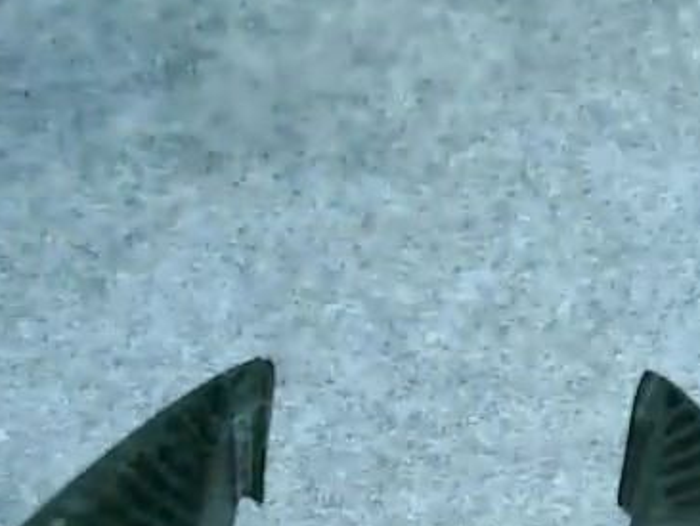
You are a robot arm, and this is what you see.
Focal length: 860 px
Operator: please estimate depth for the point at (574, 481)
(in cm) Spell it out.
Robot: twenty centimetres
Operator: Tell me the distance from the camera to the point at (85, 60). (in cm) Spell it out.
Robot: sixteen centimetres
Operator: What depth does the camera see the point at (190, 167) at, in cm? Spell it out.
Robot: seventeen centimetres
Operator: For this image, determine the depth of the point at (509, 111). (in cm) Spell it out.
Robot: eighteen centimetres
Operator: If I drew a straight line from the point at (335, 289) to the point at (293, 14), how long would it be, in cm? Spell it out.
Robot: six centimetres
